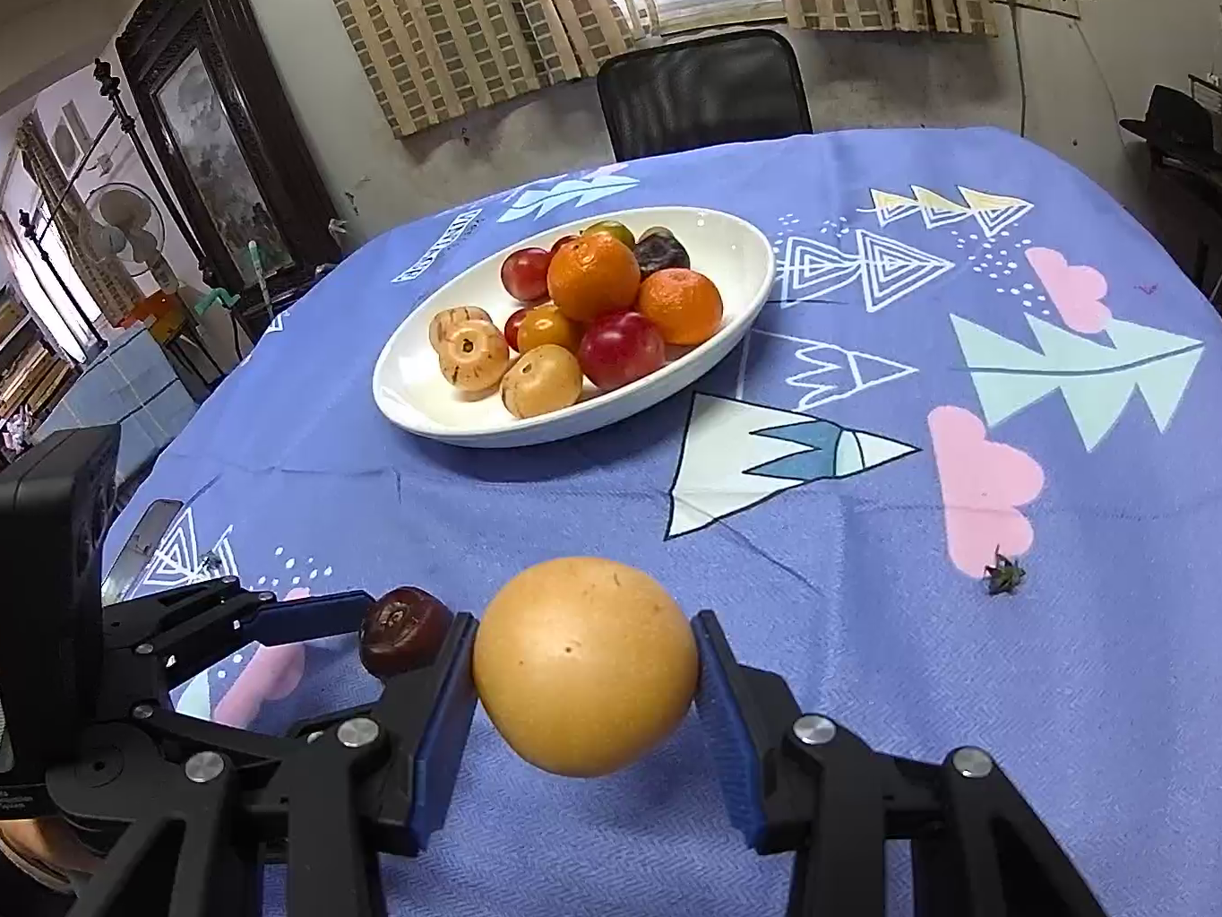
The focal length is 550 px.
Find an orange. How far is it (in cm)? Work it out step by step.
Pixel: (593, 275)
Edges: (549, 291), (636, 261)
Apparent span = √((636 - 549)² + (291 - 261)²) = 92 px
Real span ≈ 4.6 cm
Depth = focal length · real span / apparent span = 550 · 4.6 / 92 = 27.5 cm
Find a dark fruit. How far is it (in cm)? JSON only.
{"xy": [404, 627], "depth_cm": 20.1}
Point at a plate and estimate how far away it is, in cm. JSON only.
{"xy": [727, 246], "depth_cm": 32.4}
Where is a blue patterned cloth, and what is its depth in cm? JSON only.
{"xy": [976, 364], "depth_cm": 21.6}
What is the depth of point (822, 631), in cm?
16.3
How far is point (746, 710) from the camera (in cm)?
8.4
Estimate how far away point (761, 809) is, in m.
0.065
